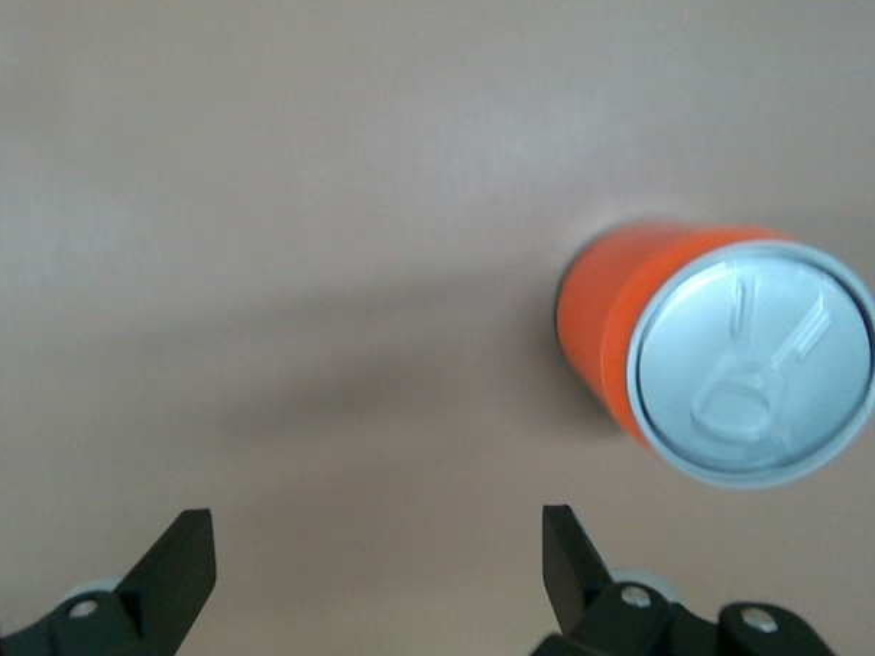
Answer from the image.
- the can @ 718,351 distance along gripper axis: 20.3 centimeters
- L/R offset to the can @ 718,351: right: 21.2 centimeters
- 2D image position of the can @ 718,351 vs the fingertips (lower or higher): higher
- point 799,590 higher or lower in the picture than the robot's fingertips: lower
